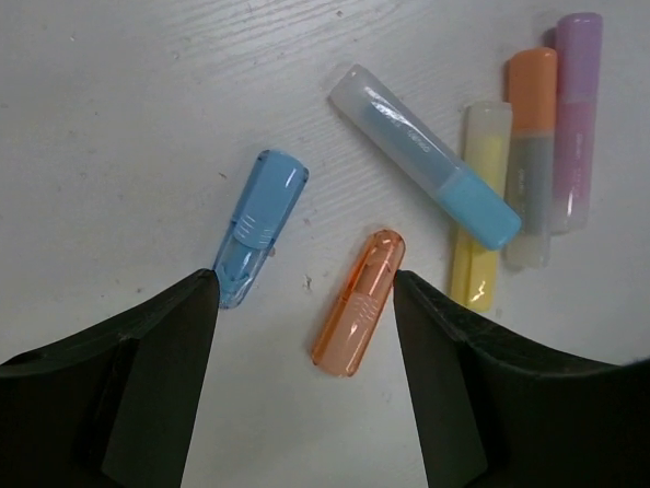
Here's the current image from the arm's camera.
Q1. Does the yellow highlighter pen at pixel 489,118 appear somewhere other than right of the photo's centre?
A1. no

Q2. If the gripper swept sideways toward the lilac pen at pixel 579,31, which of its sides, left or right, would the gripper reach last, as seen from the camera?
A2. right

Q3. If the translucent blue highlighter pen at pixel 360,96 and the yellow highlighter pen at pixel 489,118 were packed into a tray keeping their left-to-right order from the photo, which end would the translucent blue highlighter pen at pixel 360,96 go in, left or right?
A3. left

